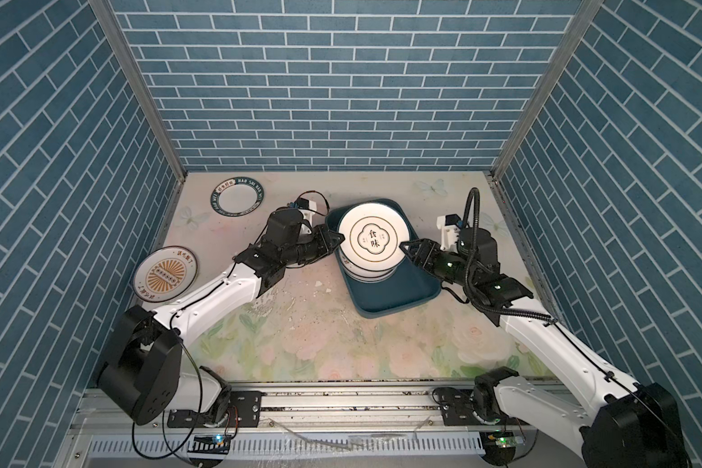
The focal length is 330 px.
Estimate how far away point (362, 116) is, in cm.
109.4
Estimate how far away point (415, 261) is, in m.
0.735
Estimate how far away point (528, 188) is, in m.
1.102
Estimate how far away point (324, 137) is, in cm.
116.9
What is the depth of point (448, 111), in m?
1.079
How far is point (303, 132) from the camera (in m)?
1.154
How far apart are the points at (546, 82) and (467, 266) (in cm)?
70.2
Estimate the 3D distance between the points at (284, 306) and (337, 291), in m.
0.154
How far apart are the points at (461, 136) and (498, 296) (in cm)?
72.9
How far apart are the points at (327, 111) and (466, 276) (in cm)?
69.2
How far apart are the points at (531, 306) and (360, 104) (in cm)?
74.7
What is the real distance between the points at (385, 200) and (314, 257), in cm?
43.0
